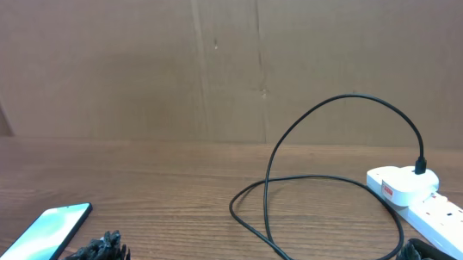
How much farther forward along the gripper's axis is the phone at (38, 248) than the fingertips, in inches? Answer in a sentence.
The approach depth from the fingertips to the phone at (38, 248) is about 8.4 in.
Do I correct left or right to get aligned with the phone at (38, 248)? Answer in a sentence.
To line up with the phone at (38, 248), the gripper must shift left.
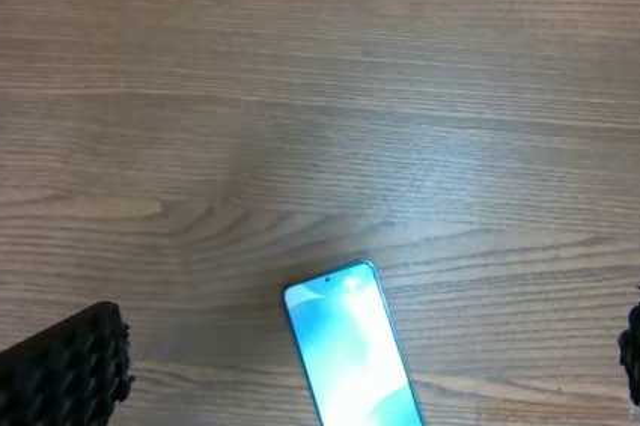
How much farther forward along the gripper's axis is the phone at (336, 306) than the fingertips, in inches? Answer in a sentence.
The approach depth from the fingertips to the phone at (336, 306) is about 8.8 in.
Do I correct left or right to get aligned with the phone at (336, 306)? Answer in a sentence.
To line up with the phone at (336, 306), the gripper must shift left.
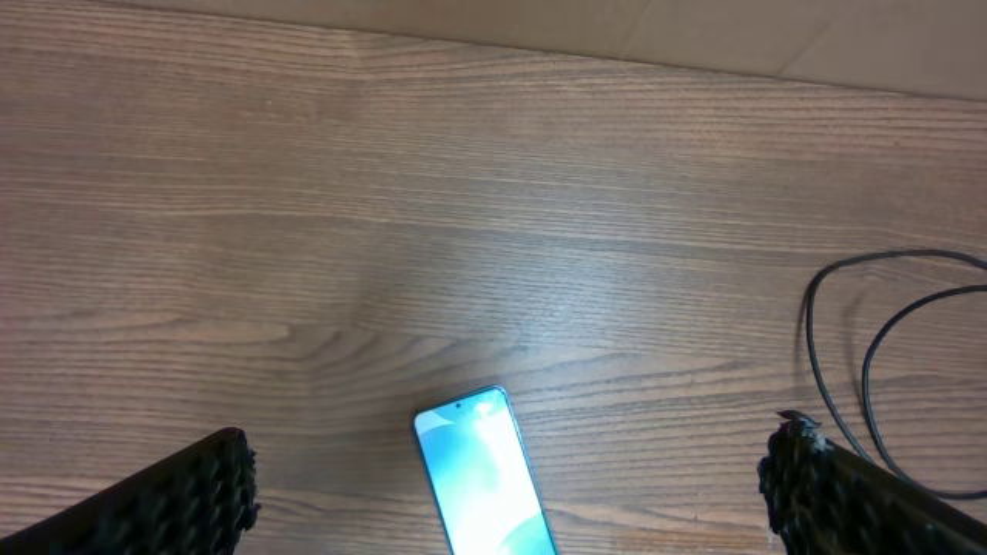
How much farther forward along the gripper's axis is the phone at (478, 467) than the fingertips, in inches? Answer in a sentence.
The approach depth from the fingertips to the phone at (478, 467) is about 8.2 in.
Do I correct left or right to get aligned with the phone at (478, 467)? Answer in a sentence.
To line up with the phone at (478, 467), the gripper must shift left.
